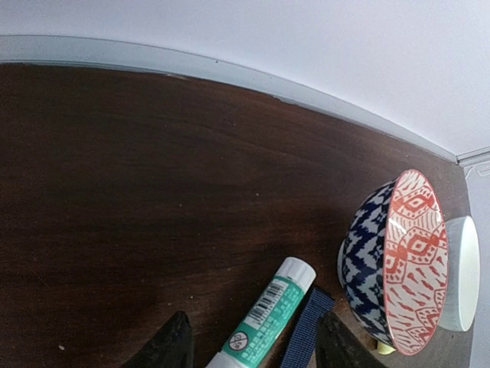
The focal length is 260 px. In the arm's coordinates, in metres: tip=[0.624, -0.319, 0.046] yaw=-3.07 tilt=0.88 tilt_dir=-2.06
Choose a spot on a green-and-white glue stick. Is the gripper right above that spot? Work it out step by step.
Green-and-white glue stick: pixel (246, 349)
Where the gripper would land: (221, 313)
Error right in the picture ≈ 0.005 m
Error up in the picture ≈ -0.015 m
Picture right, in the arm's axes = (cos(yaw), sin(yaw)) = (cos(-3.07), sin(-3.07)) = (-0.997, -0.072)
Picture up, in the arm's axes = (-sin(yaw), cos(yaw)) = (0.072, -0.997)
Move = error right · picture right + error up · picture up = 0.005 · (-0.997, -0.072) + (-0.015) · (0.072, -0.997) = (-0.006, 0.015) m
New position = tip + move = (0.624, -0.319) + (-0.006, 0.015) = (0.618, -0.304) m
Length of the move = √((-0.006)² + 0.015²) = 0.016 m
Lined up (within 0.02 m)? 0.016 < 0.02, so yes
